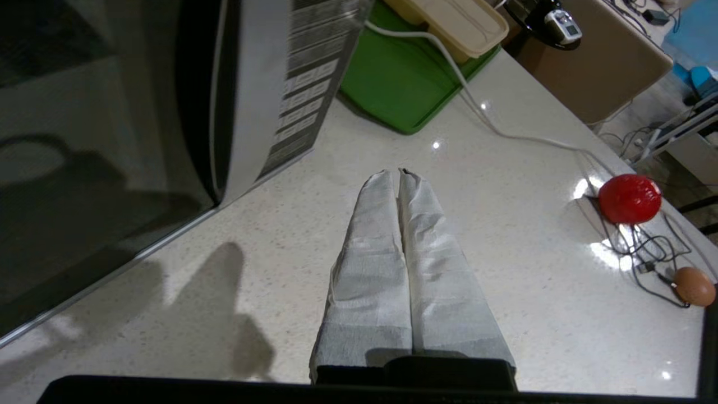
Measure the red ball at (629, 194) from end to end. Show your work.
Physical size ≈ 7.5 cm
Edges: (629, 174), (629, 224)
Size in pixels = 224 - 174 = 50 px
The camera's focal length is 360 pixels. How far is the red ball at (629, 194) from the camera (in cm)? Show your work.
Depth = focal length · physical size / size in pixels = 360 · 7.5 / 50 = 54.0 cm
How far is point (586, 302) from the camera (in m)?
0.467
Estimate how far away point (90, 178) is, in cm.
18.3
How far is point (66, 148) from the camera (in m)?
0.158
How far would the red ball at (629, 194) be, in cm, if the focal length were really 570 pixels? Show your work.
Depth = focal length · physical size / size in pixels = 570 · 7.5 / 50 = 85.5 cm
